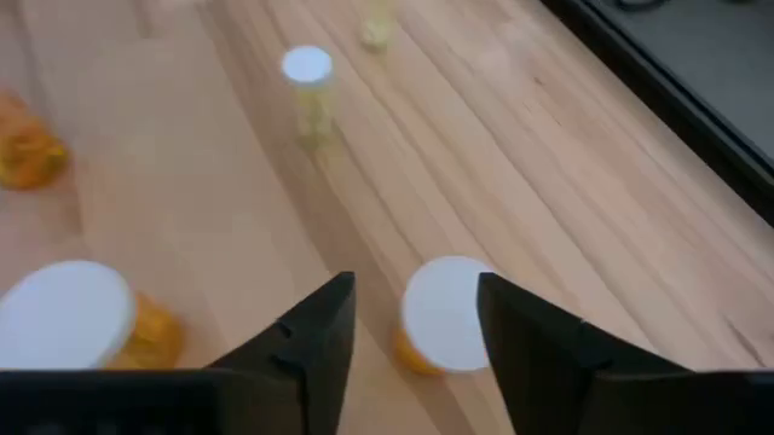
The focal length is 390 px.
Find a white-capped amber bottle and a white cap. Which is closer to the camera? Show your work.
White-capped amber bottle: pixel (307, 62), depth ≈ 21.1 cm
White cap: pixel (439, 309), depth ≈ 15.4 cm
Depths: 15.4 < 21.1
Answer: white cap
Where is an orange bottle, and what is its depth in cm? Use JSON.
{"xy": [33, 152], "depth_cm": 22.1}
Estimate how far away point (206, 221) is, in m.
0.232
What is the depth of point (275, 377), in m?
0.054
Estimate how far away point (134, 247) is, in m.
0.222
